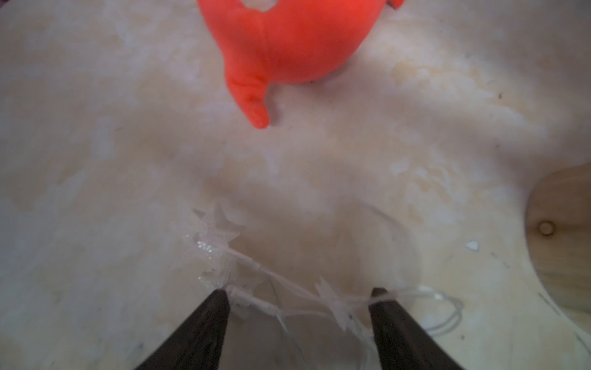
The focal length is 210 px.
**Question:** In this image, how far are the gripper's fingertips from the orange plush toy? Tell me briefly.
**Answer:** About 11.2 centimeters straight-line.

